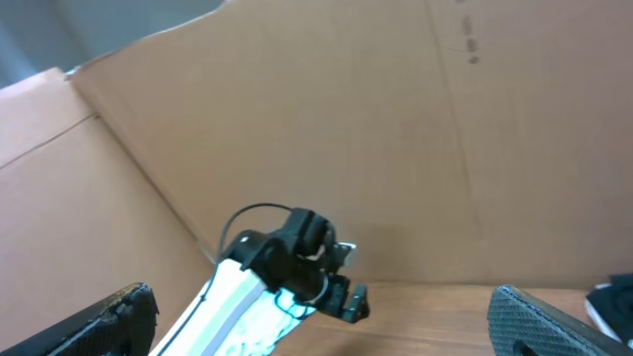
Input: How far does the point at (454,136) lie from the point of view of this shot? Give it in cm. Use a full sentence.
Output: The range from the camera to the point at (454,136) is 65.0 centimeters.
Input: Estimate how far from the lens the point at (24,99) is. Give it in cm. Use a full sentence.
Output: The range from the camera to the point at (24,99) is 84.9 centimeters.
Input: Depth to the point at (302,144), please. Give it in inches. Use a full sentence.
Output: Along the camera's viewing axis, the point at (302,144) is 30.7 inches out.
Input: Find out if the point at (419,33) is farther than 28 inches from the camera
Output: no
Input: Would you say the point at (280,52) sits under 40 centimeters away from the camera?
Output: no
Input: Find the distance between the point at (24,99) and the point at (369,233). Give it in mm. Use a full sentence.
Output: The segment joining the point at (24,99) and the point at (369,233) has a length of 889 millimeters.
